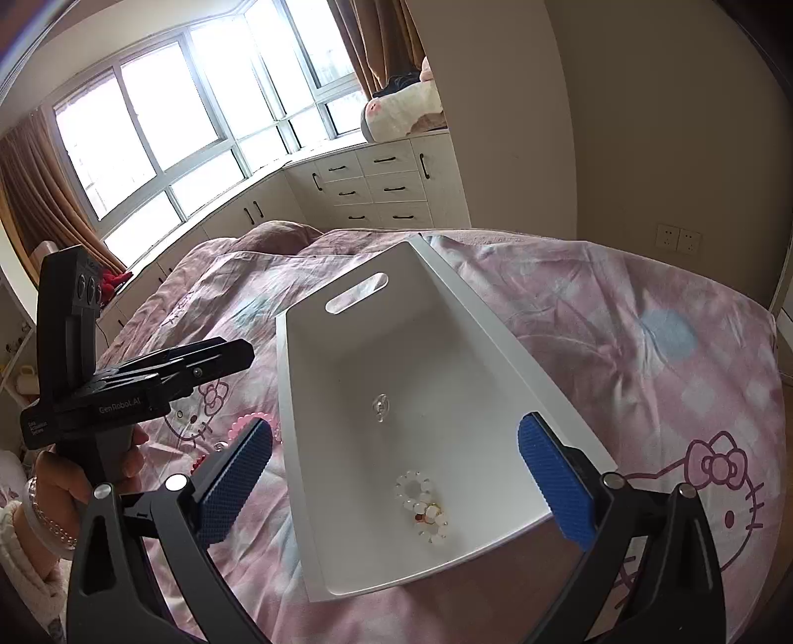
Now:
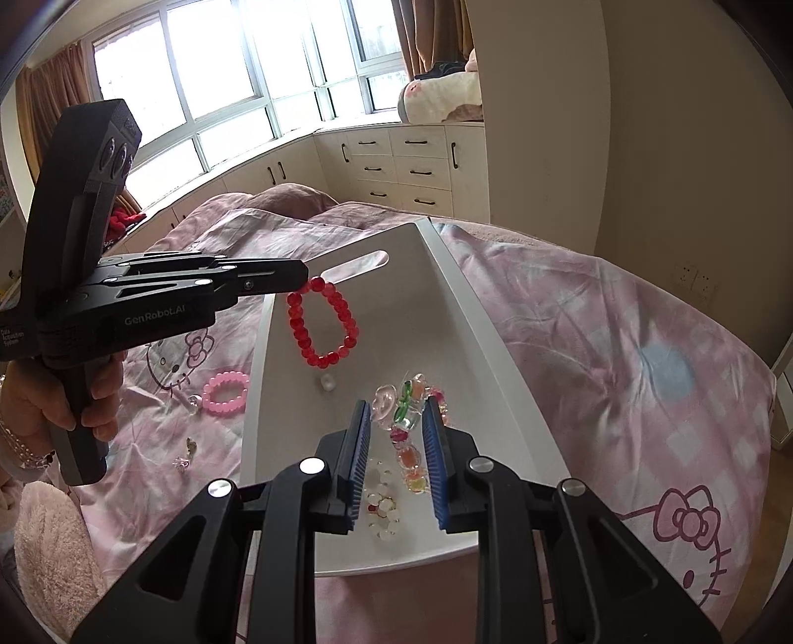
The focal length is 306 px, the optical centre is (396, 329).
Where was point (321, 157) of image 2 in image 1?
[294, 190]
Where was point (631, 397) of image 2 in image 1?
[639, 365]
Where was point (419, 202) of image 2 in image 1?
[398, 218]
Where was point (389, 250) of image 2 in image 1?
[387, 272]
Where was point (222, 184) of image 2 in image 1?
[202, 231]
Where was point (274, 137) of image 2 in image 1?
[245, 177]
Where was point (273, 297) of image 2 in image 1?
[285, 336]
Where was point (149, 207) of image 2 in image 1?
[134, 264]
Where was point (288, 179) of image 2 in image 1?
[267, 216]
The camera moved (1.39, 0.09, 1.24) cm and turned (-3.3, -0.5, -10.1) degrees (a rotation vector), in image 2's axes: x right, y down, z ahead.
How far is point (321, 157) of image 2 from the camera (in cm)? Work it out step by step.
Match in image 1: (294, 190)
Lens distortion: too large to triangulate
Depth by eye: about 181.9 cm
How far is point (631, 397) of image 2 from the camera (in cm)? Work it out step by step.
Match in image 1: (639, 365)
Lens distortion: too large to triangulate
Depth by eye: about 22.0 cm
